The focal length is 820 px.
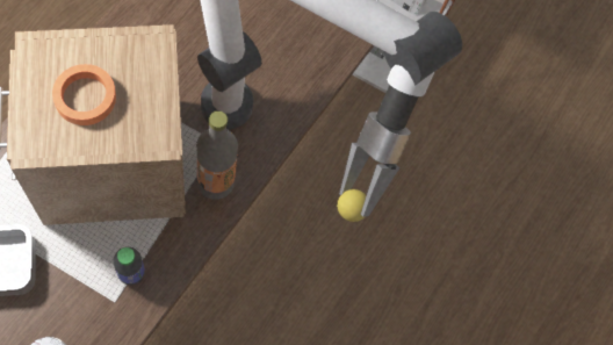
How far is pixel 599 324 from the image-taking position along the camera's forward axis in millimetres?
2565

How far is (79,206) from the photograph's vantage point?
1.506 m

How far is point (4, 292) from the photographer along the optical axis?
1500 millimetres

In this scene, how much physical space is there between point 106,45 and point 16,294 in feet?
1.673

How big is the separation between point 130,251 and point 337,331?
3.668 feet

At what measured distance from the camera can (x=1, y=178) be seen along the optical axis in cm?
161.0

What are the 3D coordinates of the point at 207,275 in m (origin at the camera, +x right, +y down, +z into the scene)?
(-0.300, 0.312, 2.472)

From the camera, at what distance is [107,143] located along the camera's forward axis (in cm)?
134.3

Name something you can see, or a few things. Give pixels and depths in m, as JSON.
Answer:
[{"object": "bottle", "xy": [129, 265], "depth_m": 1.477}]

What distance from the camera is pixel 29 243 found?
59.88 inches

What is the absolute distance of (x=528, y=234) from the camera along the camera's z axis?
8.679 ft

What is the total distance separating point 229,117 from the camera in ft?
5.517

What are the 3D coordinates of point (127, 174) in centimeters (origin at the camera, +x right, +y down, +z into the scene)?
(-30.7, 0.4, 138.6)
